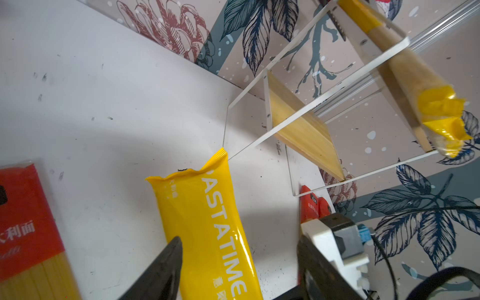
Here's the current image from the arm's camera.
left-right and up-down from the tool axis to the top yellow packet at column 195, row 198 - 4 cm to the left, 4 cm down
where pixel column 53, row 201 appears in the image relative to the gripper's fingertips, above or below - above
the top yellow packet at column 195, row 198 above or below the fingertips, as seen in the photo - above
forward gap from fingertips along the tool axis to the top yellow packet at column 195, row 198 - 7 cm
